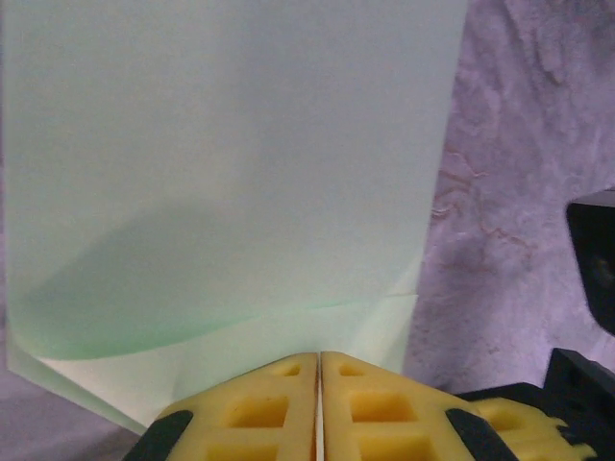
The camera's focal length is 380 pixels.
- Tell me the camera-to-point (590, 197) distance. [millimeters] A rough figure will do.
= 108
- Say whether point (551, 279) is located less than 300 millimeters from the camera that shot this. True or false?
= True
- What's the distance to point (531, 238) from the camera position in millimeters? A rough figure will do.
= 181
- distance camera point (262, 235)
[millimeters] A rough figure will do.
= 78
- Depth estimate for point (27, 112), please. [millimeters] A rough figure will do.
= 50
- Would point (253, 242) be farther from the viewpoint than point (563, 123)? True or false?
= False
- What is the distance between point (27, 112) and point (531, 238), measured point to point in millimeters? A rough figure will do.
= 196
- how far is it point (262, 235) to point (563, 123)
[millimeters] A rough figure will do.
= 177
